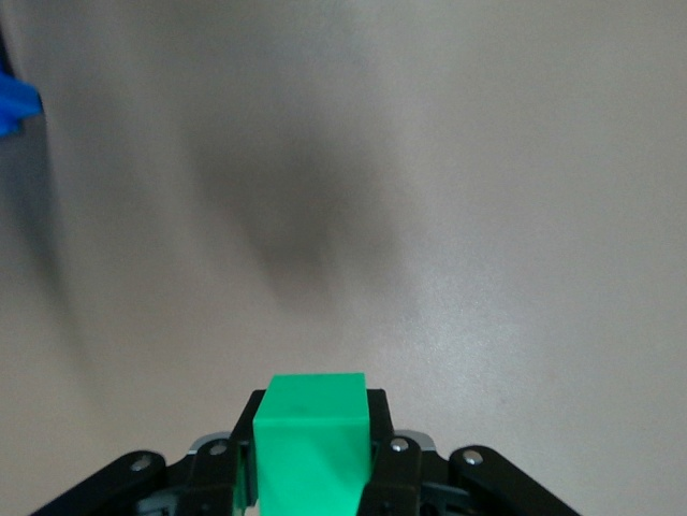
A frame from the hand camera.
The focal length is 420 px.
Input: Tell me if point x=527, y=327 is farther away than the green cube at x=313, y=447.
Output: yes
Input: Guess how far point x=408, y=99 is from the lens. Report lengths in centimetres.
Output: 26 cm
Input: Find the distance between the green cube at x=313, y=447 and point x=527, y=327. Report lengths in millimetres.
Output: 192 mm
